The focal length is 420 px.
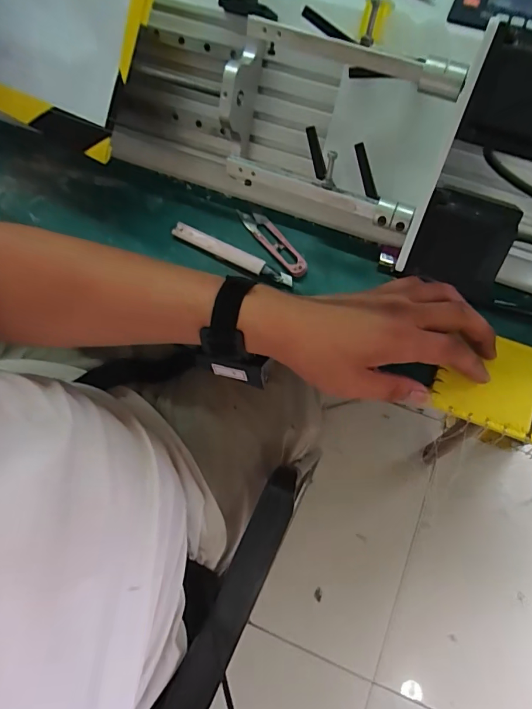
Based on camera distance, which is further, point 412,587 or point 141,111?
point 412,587

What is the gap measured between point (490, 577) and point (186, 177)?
3.474 feet

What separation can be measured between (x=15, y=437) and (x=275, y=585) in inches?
34.89

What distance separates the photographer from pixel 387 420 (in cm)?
107.9

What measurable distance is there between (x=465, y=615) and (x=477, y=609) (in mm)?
31

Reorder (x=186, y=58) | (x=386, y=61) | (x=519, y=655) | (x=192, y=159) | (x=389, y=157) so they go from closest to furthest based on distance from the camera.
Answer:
(x=386, y=61)
(x=389, y=157)
(x=186, y=58)
(x=192, y=159)
(x=519, y=655)

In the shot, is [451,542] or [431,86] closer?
[431,86]

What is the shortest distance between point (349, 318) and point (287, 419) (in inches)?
9.65

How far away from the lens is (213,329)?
1.123 ft

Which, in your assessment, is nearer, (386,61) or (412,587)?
(386,61)

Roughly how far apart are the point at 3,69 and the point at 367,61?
1.187 feet

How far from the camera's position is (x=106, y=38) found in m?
0.352

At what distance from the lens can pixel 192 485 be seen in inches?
19.44

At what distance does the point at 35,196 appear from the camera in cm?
47.5

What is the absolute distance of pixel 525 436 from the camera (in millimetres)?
335

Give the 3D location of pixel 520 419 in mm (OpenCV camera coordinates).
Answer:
(213, 54, 336)

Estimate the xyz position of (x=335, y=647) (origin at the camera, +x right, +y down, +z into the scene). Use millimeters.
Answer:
(161, 660, 967)

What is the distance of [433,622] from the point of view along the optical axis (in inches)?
37.92

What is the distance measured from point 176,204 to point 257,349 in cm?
20.3

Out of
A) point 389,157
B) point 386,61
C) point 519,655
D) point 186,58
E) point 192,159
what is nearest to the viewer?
point 386,61

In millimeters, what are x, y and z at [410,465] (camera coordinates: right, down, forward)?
(364, 275, 1033)

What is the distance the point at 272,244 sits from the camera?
1.379 feet

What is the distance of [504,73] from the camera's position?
0.670 ft
